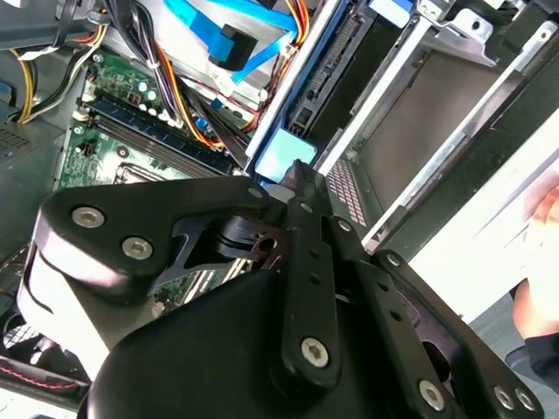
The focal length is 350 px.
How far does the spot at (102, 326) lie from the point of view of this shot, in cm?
Estimated at 6.6 cm.
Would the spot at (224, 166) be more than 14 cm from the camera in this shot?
Yes.
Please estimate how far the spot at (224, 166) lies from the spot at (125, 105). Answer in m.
Roughly 0.102 m in a straight line.
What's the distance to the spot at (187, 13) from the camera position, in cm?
Approximately 13.4 cm.
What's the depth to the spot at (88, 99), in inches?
About 11.4 in from the camera.
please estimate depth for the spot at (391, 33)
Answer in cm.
Roughly 15.1 cm from the viewpoint.
